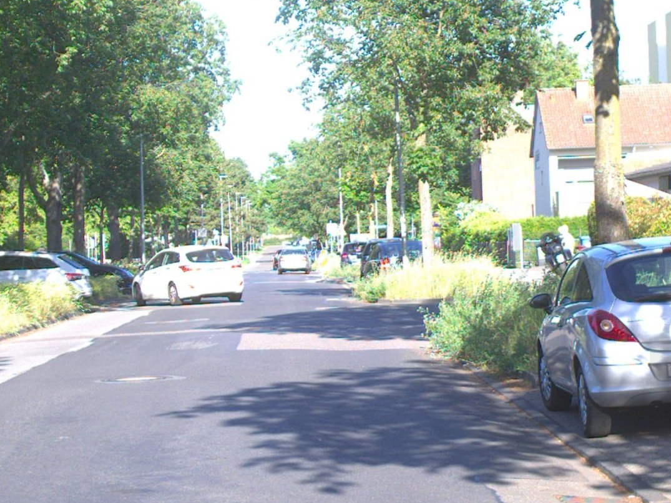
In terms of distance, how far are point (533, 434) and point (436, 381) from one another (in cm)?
566

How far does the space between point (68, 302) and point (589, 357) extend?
2866cm

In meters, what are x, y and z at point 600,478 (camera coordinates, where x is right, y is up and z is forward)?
(1.75, -1.49, 14.07)

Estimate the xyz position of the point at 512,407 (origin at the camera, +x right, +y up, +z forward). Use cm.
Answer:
(162, -142, 1968)

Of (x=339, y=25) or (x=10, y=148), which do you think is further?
(x=10, y=148)

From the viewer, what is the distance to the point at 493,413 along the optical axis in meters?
19.1

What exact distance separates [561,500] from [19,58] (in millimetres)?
34690

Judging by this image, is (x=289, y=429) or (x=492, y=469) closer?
(x=492, y=469)

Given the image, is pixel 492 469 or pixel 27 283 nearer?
pixel 492 469

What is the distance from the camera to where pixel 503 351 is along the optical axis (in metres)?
22.7

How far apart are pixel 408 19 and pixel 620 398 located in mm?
35654

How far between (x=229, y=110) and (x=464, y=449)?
57.0 m

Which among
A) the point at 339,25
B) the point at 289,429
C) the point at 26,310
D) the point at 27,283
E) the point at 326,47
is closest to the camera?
the point at 289,429

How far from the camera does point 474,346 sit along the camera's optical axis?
26430mm

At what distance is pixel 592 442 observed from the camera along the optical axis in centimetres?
1631

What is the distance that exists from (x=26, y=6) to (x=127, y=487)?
2897 cm

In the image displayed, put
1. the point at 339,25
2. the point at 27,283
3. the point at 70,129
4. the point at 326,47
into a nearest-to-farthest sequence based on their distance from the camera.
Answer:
1. the point at 27,283
2. the point at 339,25
3. the point at 326,47
4. the point at 70,129

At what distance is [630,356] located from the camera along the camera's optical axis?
52.5 feet

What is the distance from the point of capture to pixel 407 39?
49.2m

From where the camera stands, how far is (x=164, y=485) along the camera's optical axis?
13304 millimetres

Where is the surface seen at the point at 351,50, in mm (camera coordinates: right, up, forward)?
(380, 4931, 53044)

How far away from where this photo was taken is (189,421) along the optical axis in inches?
697

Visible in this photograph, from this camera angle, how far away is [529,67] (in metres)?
53.0
